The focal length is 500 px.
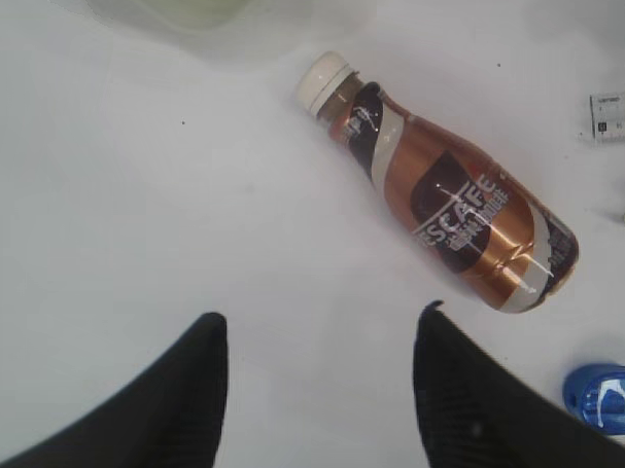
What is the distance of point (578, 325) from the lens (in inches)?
11.87

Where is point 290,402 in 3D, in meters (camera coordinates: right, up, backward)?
(-0.012, -0.097, -0.297)

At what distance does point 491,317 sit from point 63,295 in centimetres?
24.6

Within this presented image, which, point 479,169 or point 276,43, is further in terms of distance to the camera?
point 276,43

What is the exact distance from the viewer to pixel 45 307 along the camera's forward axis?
29.1 cm

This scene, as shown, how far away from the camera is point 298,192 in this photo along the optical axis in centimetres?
29.3

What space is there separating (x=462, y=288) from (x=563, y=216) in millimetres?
73

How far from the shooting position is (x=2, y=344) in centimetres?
29.1

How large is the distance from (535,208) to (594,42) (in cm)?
12.3

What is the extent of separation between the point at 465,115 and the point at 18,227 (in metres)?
0.26

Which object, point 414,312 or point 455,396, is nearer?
point 455,396

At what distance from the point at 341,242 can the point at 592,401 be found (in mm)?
163

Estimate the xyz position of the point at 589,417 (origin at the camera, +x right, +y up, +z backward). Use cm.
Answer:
(15.3, -10.1, -28.6)

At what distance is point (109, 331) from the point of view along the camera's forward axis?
11.52 inches

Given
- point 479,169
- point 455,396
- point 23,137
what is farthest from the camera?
point 23,137

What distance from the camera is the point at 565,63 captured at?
29.5 centimetres

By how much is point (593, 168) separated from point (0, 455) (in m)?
0.38

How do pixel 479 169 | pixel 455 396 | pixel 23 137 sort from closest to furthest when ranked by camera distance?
1. pixel 455 396
2. pixel 479 169
3. pixel 23 137

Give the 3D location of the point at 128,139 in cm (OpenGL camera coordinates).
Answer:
(-10.5, 5.4, -28.8)

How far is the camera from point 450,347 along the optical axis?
10.0 centimetres

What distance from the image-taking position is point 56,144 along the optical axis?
0.29 meters

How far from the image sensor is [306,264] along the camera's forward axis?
294mm
